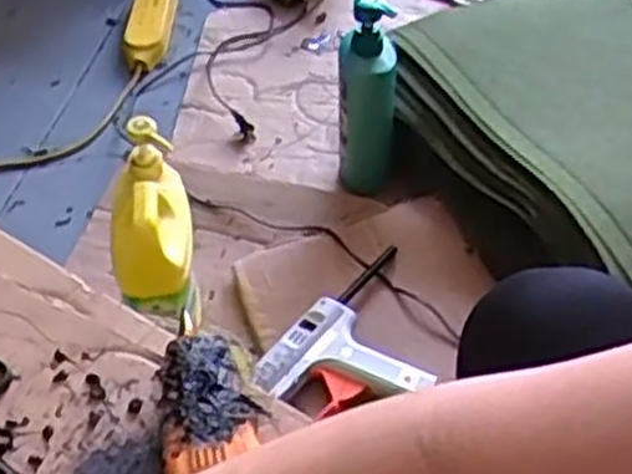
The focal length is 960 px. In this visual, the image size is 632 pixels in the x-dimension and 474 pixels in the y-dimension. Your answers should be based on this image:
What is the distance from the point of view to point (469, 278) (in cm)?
106.0

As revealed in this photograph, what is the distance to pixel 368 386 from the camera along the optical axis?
0.96m

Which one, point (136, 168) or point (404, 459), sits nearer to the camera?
point (404, 459)

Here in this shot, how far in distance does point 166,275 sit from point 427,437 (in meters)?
0.57

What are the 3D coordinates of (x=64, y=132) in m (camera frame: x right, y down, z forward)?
(-0.331, -0.137, 1.262)

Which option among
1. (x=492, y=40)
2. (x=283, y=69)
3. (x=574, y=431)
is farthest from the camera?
(x=283, y=69)

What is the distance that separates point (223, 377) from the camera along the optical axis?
564 mm

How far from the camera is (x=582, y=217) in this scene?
956mm

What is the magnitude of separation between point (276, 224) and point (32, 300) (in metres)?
0.51

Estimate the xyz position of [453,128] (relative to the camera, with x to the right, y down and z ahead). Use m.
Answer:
(0.158, -0.125, 1.104)

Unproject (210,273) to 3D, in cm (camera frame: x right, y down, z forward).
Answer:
(-11.9, 4.1, 109.4)

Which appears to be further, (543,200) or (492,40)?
(492,40)

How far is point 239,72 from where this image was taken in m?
1.32

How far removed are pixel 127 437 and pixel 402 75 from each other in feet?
2.23

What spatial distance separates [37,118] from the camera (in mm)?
1260

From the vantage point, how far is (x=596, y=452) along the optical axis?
11.67 inches

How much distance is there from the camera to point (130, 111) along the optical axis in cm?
129.4

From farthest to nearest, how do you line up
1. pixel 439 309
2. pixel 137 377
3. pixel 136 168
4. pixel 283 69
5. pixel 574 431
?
1. pixel 283 69
2. pixel 439 309
3. pixel 136 168
4. pixel 137 377
5. pixel 574 431

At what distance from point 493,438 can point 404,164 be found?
83.5cm

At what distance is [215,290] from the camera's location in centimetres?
108.1

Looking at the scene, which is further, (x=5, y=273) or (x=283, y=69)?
(x=283, y=69)

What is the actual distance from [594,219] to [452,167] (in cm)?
19.8

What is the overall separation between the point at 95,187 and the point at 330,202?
11.18 inches
